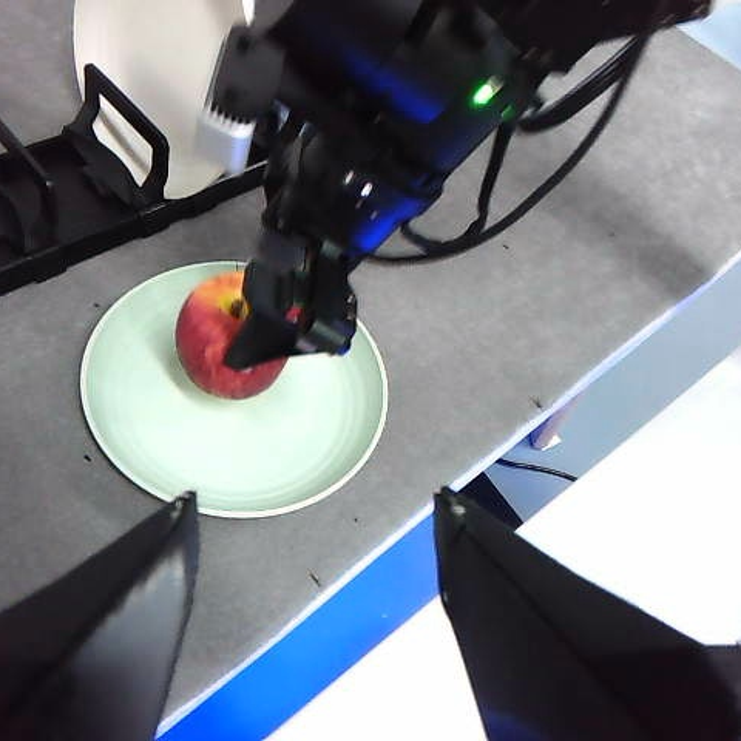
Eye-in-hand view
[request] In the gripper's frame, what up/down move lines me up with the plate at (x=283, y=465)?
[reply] 14.2 cm down
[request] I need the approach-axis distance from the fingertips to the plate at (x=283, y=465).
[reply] 28.4 cm
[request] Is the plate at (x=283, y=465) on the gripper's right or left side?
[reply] left
